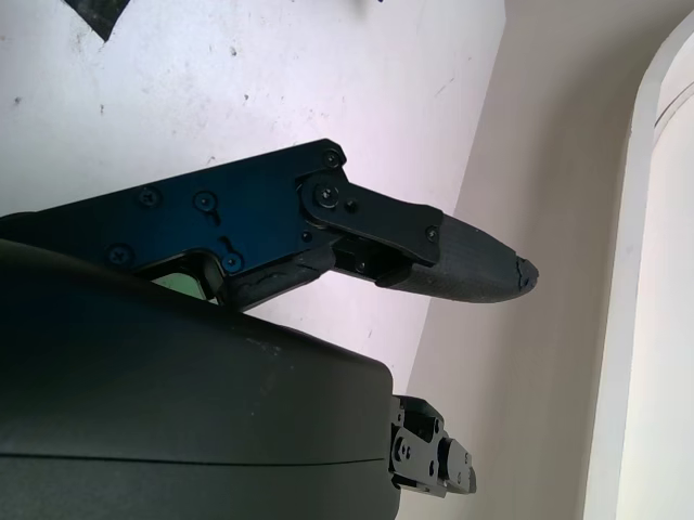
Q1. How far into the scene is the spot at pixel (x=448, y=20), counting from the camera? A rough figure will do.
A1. 56 cm

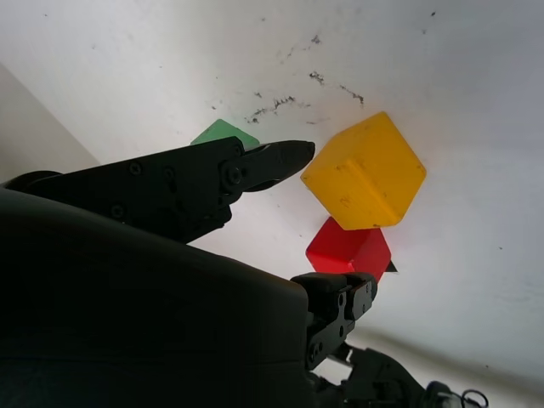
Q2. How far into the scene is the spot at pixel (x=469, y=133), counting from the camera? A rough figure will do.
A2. 18 cm

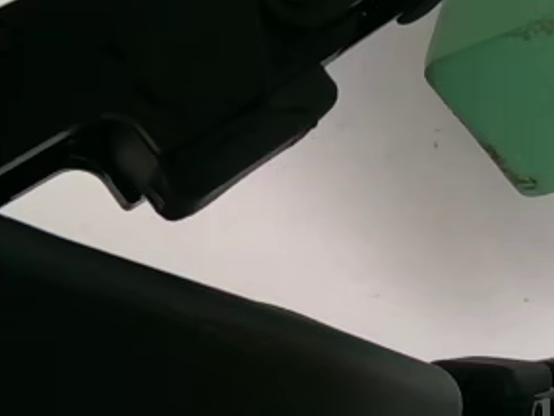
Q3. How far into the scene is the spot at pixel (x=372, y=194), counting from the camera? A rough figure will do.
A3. 29 cm

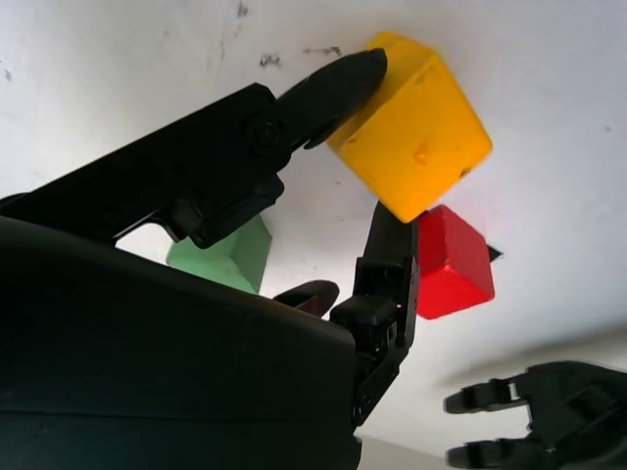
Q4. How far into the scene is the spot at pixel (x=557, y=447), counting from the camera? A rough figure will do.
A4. 27 cm

